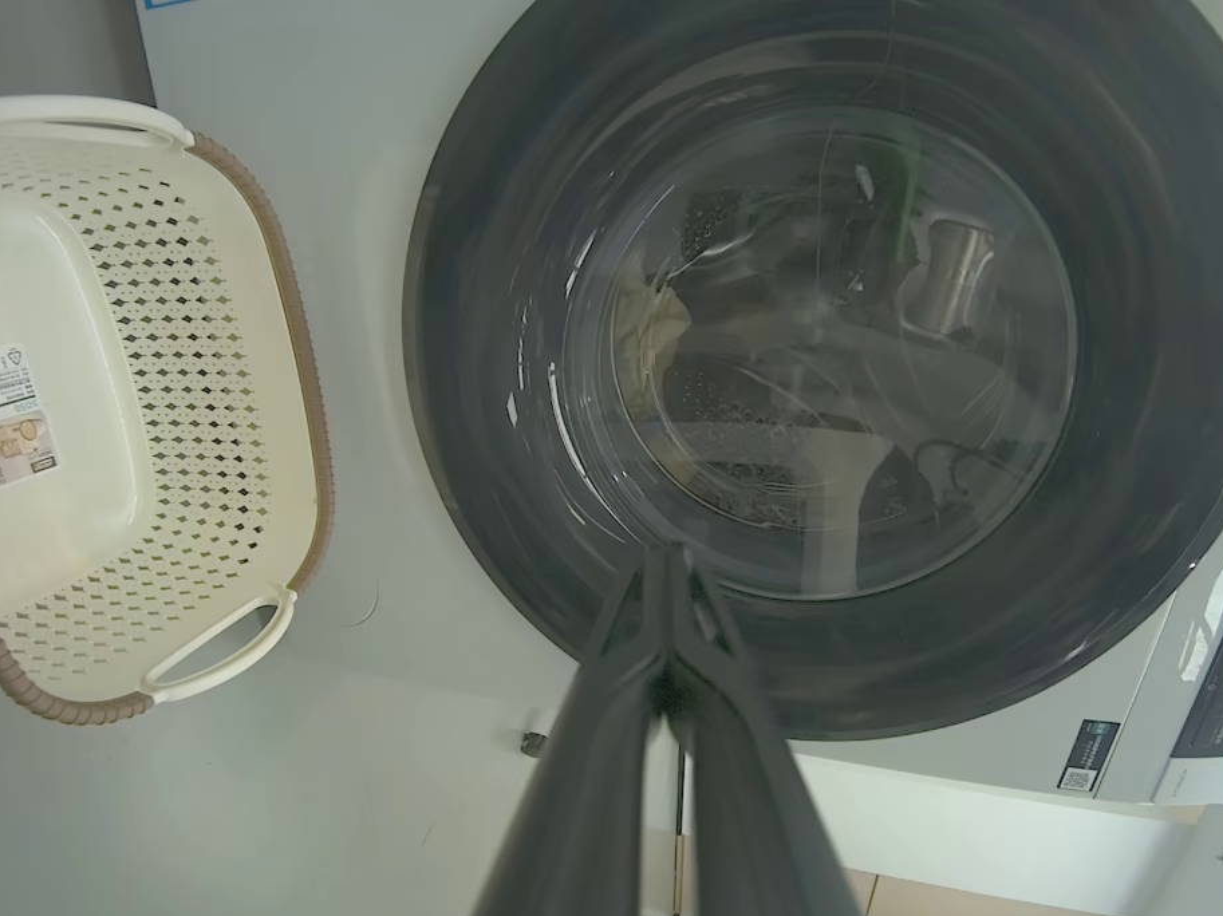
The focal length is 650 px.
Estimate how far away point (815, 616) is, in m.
0.444
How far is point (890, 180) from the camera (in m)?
0.368
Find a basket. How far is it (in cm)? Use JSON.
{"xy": [181, 336], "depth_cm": 44.6}
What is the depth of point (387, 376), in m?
0.470
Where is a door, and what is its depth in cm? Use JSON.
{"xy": [1144, 470], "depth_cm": 35.8}
